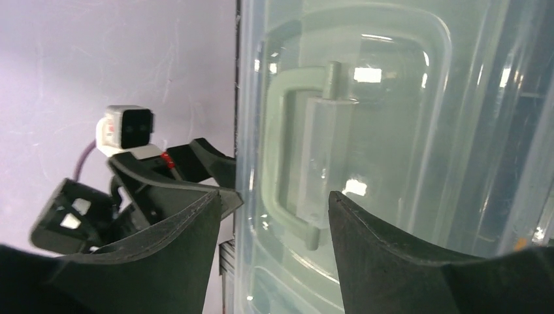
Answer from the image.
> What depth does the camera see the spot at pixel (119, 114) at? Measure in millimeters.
approx. 281 mm
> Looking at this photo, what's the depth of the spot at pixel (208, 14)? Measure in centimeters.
approx. 55.9 cm
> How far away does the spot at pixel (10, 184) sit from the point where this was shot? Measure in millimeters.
approx. 437 mm
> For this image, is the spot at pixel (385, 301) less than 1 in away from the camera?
no
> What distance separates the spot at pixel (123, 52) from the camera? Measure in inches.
approx. 19.2 in
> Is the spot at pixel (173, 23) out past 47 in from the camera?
no
